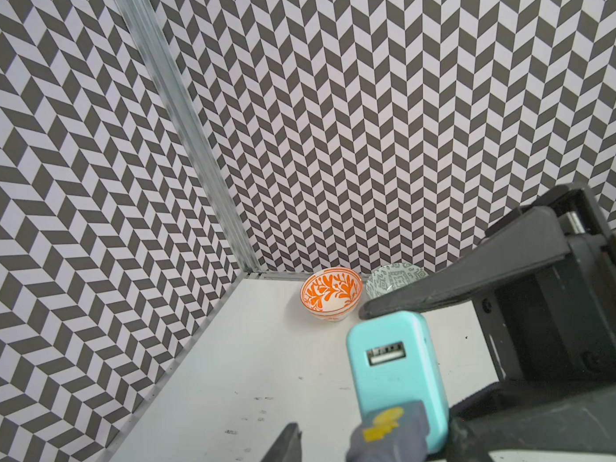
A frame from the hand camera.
Q: Need to know if the spot at pixel (224, 391) is further from the camera than the grey USB plug located at (387, 444).
A: Yes.
Q: From this vantage point, how far off is the spot at pixel (508, 444)?
A: Close to 8.1 cm.
Q: what is distance of the spot at pixel (243, 108) to the camera
A: It's roughly 58.0 cm from the lens.
